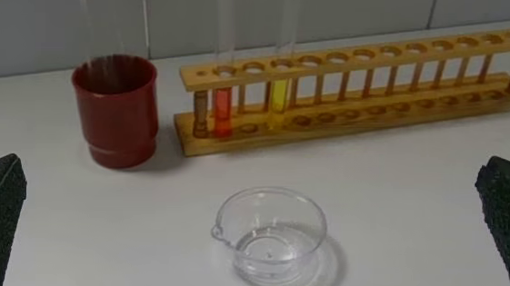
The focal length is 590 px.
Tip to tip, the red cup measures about eleven centimetres.
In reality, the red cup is seven centimetres wide.
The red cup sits fifty-nine centimetres from the camera.
